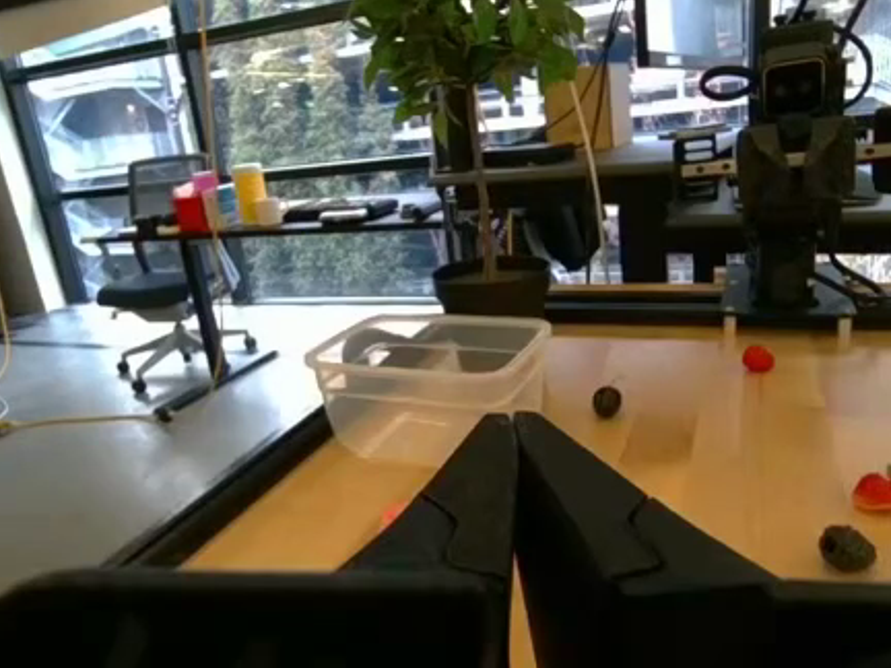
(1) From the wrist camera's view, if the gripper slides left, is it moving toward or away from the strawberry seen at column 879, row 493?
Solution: away from
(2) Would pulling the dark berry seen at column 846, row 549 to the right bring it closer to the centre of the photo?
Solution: no
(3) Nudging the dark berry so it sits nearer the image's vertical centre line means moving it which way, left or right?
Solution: left
